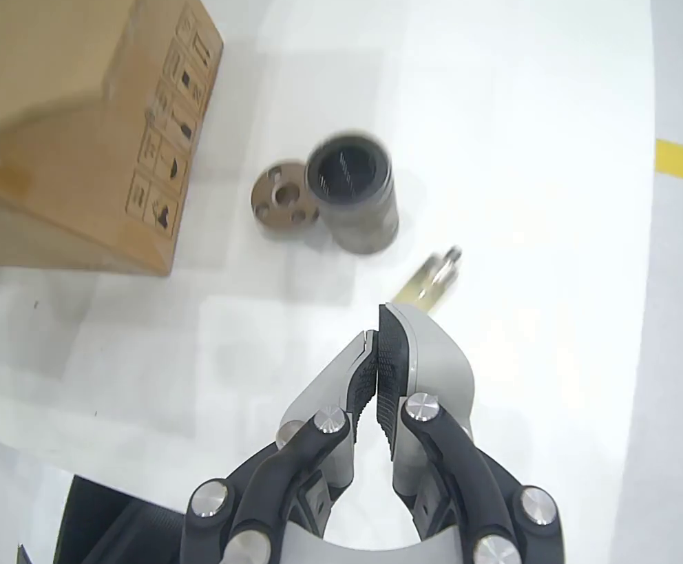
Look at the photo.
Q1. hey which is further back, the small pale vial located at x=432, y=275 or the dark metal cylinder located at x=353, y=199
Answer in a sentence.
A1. The small pale vial lies farther out.

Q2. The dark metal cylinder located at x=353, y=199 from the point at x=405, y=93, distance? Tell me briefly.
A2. Roughly 6.1 inches.

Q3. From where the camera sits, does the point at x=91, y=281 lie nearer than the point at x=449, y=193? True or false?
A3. False

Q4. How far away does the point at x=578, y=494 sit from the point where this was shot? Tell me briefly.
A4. Looks like 7.4 inches.

